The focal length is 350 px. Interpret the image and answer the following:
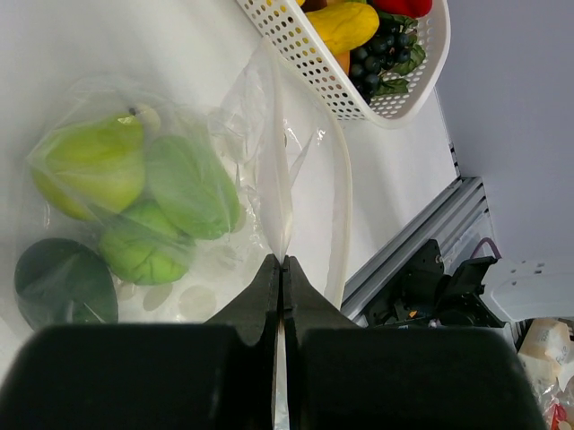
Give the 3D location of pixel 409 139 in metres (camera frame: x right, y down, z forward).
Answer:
(0.195, -0.127, 0.561)

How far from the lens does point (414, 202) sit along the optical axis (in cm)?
57.4

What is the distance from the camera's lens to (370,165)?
50.4 cm

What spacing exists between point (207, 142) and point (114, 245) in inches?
5.08

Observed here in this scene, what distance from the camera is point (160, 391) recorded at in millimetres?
29

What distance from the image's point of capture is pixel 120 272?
0.885ft

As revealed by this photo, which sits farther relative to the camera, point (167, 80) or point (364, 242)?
point (364, 242)

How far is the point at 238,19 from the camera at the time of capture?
14.50 inches

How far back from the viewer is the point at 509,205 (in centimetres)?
69.8

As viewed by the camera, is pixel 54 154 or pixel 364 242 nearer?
pixel 54 154

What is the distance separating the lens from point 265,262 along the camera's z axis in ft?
0.431

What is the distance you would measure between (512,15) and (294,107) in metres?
0.403

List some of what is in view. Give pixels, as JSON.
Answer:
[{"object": "zipper strip", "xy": [278, 180]}]

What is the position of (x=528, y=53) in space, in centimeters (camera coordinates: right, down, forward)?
(37.8, -26.0, 54.4)

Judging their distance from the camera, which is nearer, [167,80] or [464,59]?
[167,80]

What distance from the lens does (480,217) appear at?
2.321 feet

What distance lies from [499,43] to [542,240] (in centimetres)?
38.9

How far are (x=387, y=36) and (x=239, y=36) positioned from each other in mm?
187
